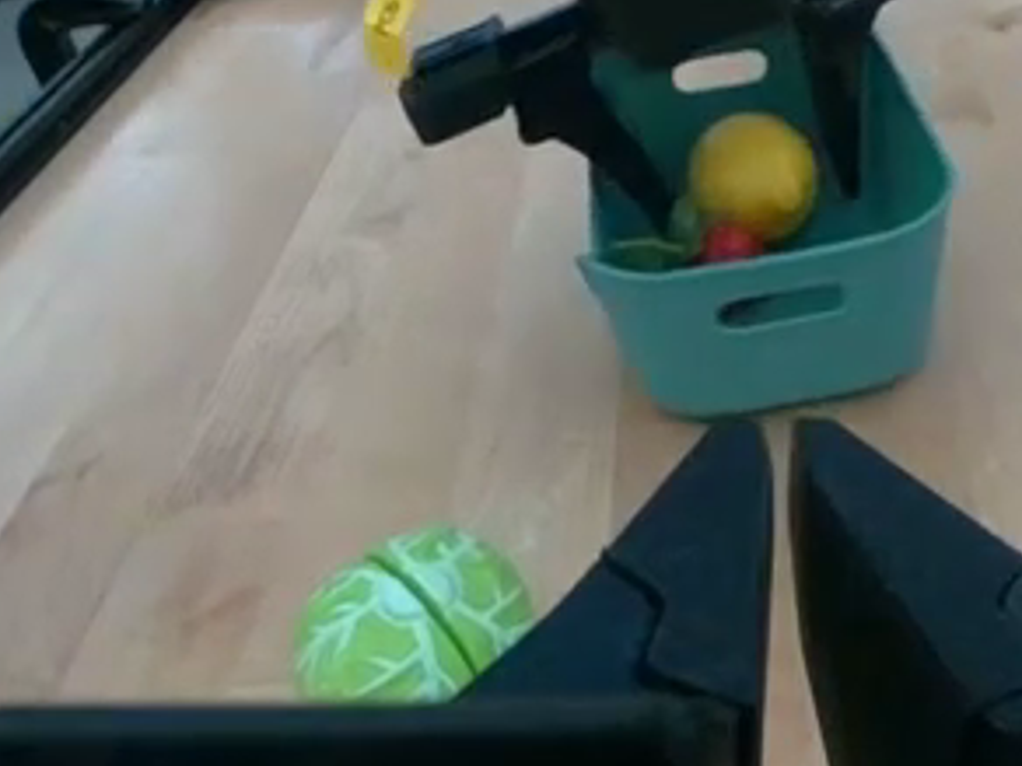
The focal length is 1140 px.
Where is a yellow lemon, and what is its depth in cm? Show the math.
Position in the image: (754, 169)
Edges: (695, 154), (814, 194)
Apparent size = √((814 - 695)² + (194 - 154)²) = 126 px
Physical size ≈ 4.1 cm
Depth = focal length · physical size / apparent size = 1140 · 4.1 / 126 = 37.1 cm
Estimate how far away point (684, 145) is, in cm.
39.7
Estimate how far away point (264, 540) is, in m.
0.317
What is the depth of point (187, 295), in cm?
43.3
